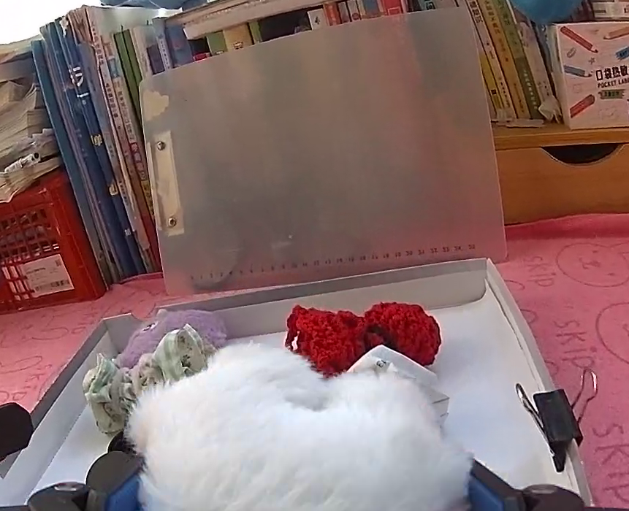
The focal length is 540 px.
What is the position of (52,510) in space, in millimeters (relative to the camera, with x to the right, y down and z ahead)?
(-45, 42, 77)

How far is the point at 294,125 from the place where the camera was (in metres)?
0.472

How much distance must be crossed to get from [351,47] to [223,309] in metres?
0.247

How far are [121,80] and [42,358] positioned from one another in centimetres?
27.7

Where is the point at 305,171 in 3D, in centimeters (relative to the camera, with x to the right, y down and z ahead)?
(-0.7, -7.4, 47.4)

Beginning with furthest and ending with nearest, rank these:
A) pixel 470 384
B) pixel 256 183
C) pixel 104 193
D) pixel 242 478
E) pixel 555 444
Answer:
1. pixel 104 193
2. pixel 256 183
3. pixel 470 384
4. pixel 555 444
5. pixel 242 478

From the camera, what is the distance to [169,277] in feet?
1.669

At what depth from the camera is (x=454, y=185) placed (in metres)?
0.438

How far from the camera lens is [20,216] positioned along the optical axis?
53.6 centimetres

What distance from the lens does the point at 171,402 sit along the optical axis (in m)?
0.119

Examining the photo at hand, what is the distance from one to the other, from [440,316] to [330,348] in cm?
11.1

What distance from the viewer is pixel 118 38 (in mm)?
488

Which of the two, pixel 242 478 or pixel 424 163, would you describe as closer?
pixel 242 478

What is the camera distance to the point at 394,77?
17.37 inches

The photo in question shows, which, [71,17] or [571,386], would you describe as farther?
[71,17]

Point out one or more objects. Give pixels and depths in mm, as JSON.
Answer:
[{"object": "black binder clip", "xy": [557, 416], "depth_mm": 209}, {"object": "fluffy white scrunchie", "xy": [297, 442], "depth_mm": 106}]

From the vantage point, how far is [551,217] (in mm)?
457

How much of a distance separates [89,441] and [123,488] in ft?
0.808
